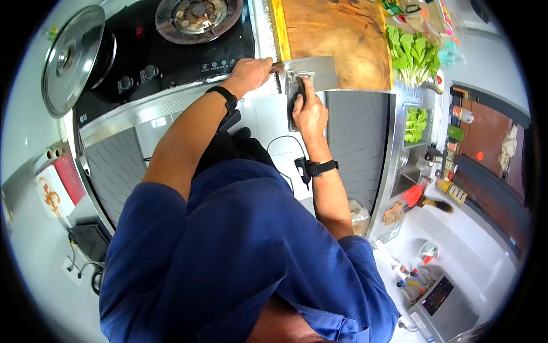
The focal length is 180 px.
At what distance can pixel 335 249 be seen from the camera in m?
0.247

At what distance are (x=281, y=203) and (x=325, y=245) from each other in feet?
0.343

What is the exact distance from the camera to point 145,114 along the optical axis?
1.388ft

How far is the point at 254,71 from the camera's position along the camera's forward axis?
0.379 m

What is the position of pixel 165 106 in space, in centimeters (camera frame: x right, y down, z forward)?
(-31.1, -18.5, 43.4)

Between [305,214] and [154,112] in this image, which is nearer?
[305,214]

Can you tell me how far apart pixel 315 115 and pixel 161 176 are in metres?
0.356

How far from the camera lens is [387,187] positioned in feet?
2.747

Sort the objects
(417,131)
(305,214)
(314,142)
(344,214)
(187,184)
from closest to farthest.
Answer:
(187,184)
(305,214)
(344,214)
(314,142)
(417,131)

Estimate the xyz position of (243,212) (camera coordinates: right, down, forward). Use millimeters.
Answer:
(-39, 66, 255)

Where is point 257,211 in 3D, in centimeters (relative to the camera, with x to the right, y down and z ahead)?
(-1.8, 6.6, 26.5)

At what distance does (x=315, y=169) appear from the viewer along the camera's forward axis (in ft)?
1.381

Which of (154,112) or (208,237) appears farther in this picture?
(154,112)

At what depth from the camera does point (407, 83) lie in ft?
1.935

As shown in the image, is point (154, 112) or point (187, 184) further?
point (154, 112)

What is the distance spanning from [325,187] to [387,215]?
0.893m

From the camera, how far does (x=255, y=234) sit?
0.226 metres

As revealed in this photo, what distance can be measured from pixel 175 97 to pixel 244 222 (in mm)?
420

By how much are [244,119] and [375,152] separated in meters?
0.967

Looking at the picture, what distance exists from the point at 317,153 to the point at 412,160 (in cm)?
103.6

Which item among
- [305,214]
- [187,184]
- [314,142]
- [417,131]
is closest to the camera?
[187,184]

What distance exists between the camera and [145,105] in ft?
1.350

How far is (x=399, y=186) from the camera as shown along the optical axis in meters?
1.539
